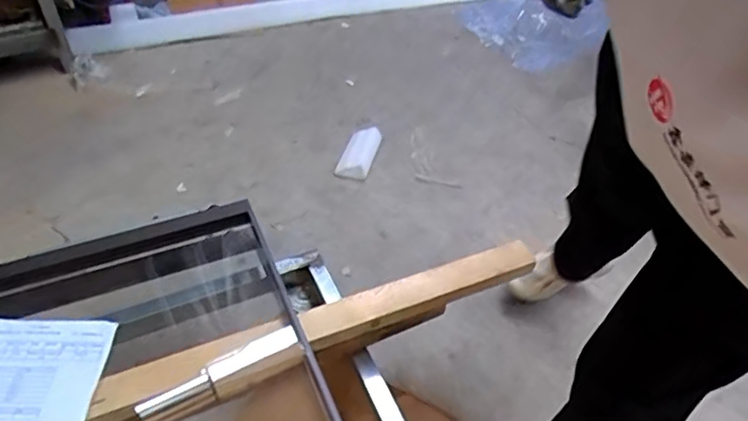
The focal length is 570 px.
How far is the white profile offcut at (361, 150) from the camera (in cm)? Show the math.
Opposite edges: (371, 126), (349, 179)
True size ≈ 16.8 cm
Size in pixels = √((371 − 349)² + (179 − 126)²) = 57 px
Depth = focal length × true size ÷ size in pixels = 570 × 16.8 ÷ 57 = 168.0 cm
